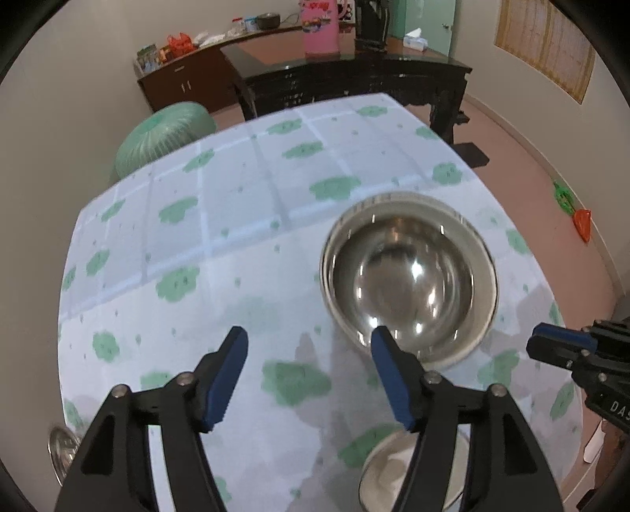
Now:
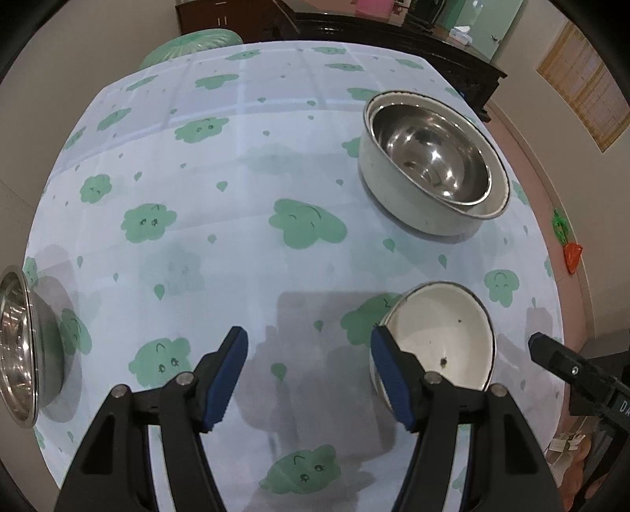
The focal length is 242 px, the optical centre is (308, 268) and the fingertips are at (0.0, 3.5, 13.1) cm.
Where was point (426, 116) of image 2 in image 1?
[393, 225]
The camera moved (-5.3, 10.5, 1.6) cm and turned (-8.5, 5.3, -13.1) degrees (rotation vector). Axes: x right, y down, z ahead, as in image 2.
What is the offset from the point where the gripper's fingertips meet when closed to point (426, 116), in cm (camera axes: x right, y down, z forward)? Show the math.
In image 1: (393, 225)
Lens distortion: too large to triangulate
Depth ≈ 19.2 cm
Right of the camera ≈ 12.2 cm
Down from the camera ≈ -15.8 cm
Offset = (right, down, depth) − fingertips = (12.2, -15.8, 19.2) − (0.0, 3.5, 13.1) = (12.2, -19.3, 6.1) cm
Between the fingers? no
